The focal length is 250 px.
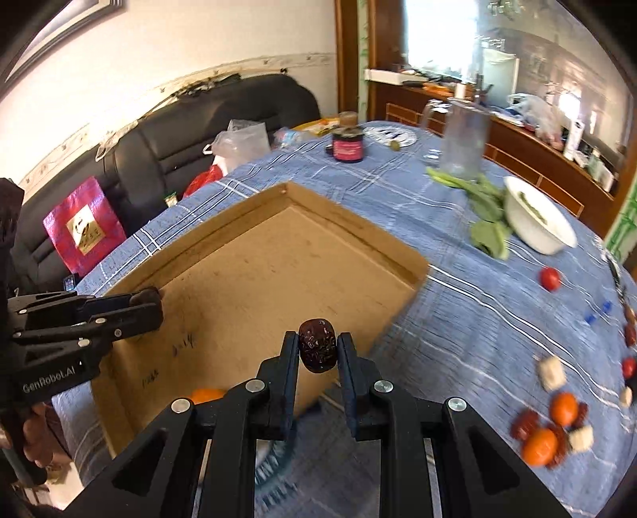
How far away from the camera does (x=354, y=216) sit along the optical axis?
237mm

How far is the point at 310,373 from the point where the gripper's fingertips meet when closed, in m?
0.061

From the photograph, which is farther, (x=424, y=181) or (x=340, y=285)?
(x=424, y=181)

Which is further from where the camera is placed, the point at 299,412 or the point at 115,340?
the point at 299,412

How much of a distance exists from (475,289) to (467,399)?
115 mm

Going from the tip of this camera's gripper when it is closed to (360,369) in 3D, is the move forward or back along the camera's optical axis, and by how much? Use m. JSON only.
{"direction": "back", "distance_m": 0.040}

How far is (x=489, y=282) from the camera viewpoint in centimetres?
22.1

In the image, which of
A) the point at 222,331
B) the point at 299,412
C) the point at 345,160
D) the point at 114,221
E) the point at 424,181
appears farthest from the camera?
the point at 114,221

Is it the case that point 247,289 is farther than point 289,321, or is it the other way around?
point 247,289

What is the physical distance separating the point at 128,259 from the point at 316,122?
1206 millimetres

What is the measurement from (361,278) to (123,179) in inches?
41.70

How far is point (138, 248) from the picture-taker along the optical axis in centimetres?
26.8

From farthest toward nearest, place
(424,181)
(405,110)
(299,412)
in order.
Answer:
(405,110), (424,181), (299,412)

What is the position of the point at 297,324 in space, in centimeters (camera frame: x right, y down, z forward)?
(-1.5, 4.2, 20.4)

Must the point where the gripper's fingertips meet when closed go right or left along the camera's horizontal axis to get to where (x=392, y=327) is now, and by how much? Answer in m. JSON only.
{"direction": "right", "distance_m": 0.065}

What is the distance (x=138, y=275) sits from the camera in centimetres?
21.2

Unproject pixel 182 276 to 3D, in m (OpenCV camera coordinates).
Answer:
(-0.148, 0.002, 0.245)

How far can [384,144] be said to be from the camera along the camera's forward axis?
1.471 feet

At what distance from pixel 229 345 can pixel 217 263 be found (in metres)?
0.101

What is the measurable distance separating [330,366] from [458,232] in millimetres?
247

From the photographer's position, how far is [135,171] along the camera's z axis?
0.754m

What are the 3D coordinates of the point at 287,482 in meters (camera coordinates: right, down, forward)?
(-0.019, 0.144, 0.123)

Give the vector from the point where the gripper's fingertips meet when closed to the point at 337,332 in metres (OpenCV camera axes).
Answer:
(0.018, 0.011, 0.068)

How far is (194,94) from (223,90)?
0.472 ft

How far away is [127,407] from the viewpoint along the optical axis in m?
0.148

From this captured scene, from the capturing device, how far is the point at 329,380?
0.565 ft

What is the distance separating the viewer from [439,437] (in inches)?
2.37
